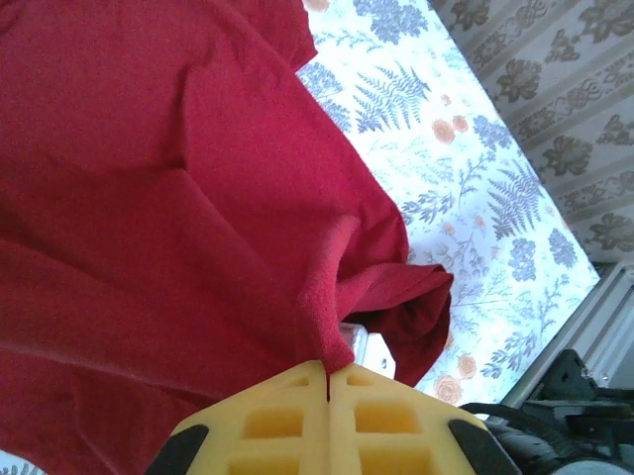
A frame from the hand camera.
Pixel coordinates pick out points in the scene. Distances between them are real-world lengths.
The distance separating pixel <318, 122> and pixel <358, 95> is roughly 10 cm.
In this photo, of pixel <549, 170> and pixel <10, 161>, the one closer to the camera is pixel <10, 161>.
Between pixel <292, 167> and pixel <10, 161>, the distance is 22 cm.
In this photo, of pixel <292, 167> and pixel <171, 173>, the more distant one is pixel <292, 167>.
